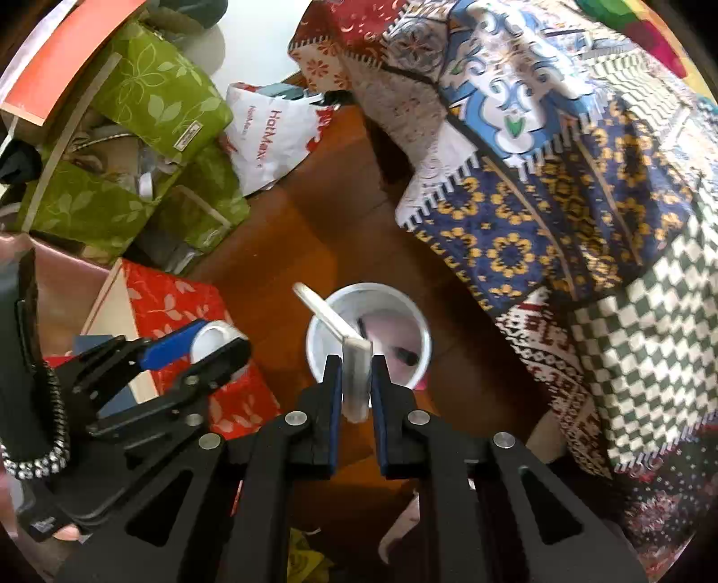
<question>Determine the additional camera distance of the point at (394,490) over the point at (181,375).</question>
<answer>Roughly 399 mm.</answer>
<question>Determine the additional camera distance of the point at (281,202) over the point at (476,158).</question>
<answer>Roughly 546 mm.</answer>
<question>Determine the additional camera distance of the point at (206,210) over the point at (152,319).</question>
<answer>Roughly 202 mm.</answer>
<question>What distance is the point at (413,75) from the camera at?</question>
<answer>Roughly 197 mm.</answer>
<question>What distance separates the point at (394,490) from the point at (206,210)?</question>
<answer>Roughly 825 mm.</answer>
